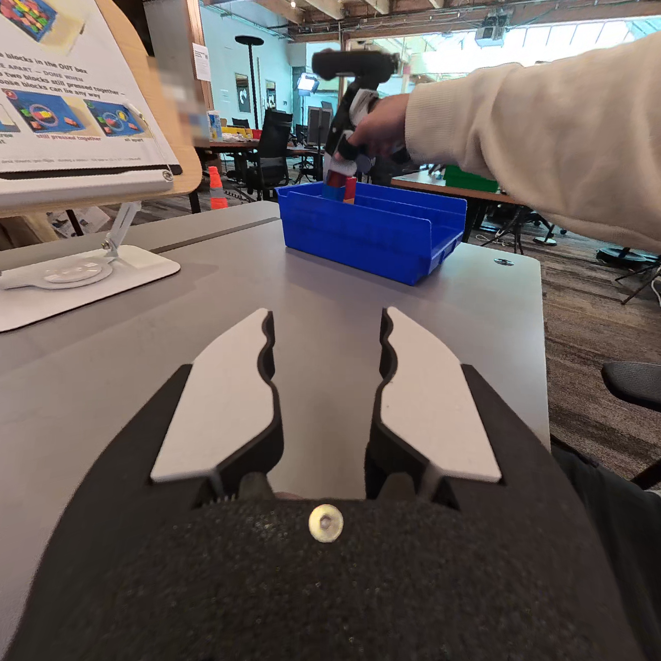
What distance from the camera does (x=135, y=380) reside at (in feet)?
0.798

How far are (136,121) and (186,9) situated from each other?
5.991 m

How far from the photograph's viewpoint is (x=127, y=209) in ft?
1.217

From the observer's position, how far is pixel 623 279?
2.463 m

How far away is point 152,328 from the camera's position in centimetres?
30.5

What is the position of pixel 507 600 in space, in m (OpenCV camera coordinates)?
(0.026, 0.040, 0.041)

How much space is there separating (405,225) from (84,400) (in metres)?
0.396

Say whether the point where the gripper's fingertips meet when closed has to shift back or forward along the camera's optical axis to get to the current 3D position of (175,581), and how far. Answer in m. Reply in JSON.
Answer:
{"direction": "back", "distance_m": 0.101}

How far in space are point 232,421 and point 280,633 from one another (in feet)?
0.139

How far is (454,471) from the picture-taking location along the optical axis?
0.200 feet

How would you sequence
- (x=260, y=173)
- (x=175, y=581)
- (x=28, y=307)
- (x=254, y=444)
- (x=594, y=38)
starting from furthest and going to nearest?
(x=594, y=38) → (x=260, y=173) → (x=28, y=307) → (x=254, y=444) → (x=175, y=581)

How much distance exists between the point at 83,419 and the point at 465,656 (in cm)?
26.9

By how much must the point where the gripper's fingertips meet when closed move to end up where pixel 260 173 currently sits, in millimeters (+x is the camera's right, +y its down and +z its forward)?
(-688, -1528, 2570)

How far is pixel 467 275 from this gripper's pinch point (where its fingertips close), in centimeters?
42.4

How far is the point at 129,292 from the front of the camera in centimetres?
36.5

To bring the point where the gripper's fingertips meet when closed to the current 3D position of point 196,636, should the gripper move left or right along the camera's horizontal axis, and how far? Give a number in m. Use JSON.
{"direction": "left", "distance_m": 0.017}

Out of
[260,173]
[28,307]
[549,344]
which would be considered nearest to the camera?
[28,307]

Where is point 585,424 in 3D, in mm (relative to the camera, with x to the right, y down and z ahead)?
(1046, 387, 1140)

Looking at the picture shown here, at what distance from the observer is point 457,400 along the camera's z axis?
78mm

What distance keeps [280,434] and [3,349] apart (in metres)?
0.352

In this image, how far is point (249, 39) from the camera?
3761 mm

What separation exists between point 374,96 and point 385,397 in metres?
0.503

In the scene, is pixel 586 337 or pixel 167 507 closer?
pixel 167 507

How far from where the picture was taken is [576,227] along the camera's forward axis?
0.987ft

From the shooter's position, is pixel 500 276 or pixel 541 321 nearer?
pixel 541 321

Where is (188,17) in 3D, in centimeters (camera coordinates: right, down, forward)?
(-207.4, -457.9, 405.1)

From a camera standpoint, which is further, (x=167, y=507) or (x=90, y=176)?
(x=90, y=176)
